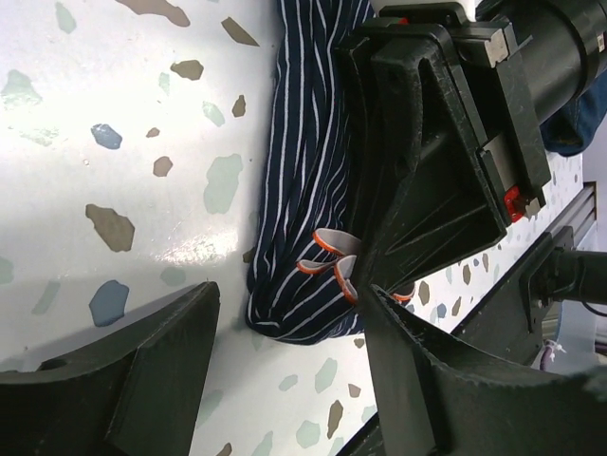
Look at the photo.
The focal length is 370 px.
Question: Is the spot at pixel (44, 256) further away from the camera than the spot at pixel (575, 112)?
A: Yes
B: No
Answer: B

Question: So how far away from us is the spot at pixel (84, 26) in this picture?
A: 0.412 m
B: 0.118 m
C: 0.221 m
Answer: B

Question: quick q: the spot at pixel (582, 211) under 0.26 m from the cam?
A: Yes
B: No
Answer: B

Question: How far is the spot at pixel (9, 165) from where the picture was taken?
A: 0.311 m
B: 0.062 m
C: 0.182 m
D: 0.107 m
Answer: D

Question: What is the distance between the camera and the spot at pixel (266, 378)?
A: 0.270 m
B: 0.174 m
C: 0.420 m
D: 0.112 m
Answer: B

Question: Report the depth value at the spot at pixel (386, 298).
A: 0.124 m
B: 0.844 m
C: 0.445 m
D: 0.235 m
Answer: A

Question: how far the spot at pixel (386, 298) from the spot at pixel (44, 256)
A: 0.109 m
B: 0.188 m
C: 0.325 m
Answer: A

